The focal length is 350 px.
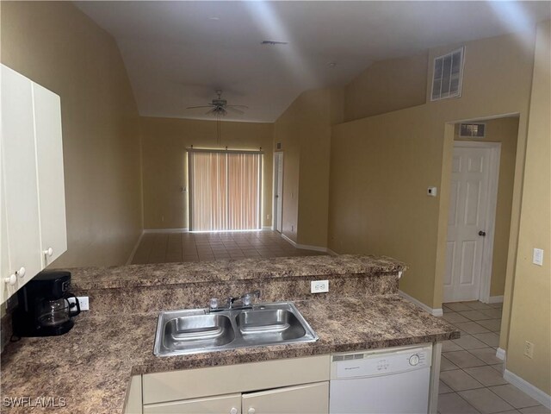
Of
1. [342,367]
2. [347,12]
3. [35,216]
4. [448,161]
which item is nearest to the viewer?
[35,216]

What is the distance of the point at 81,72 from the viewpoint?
3053 mm

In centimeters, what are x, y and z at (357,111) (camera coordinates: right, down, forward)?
(137, -159, 587)

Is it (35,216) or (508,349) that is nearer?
(35,216)

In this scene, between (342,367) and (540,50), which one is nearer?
(342,367)

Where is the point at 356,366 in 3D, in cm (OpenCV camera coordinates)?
(38, 73, 162)

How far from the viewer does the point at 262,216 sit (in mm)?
9289

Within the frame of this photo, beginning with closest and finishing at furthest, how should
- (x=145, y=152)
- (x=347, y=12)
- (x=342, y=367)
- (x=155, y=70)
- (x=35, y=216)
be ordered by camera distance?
(x=35, y=216) → (x=342, y=367) → (x=347, y=12) → (x=155, y=70) → (x=145, y=152)

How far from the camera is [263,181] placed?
9.12 m

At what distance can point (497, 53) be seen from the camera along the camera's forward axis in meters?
3.11

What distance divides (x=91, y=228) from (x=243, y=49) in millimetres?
3023

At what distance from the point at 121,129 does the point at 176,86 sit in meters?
1.72

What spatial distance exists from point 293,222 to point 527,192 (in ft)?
16.5

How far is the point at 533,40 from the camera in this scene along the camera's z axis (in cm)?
277

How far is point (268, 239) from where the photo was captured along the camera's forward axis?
817 cm

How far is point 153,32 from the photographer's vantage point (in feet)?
12.6

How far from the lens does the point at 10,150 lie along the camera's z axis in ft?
3.62

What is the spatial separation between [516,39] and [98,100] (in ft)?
12.8

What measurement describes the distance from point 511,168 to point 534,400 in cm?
271

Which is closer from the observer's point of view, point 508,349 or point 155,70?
point 508,349

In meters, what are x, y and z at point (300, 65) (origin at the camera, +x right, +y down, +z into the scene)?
(0.39, -2.18, 5.41)

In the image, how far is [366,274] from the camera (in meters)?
2.17

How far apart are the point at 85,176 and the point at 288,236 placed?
17.1 ft
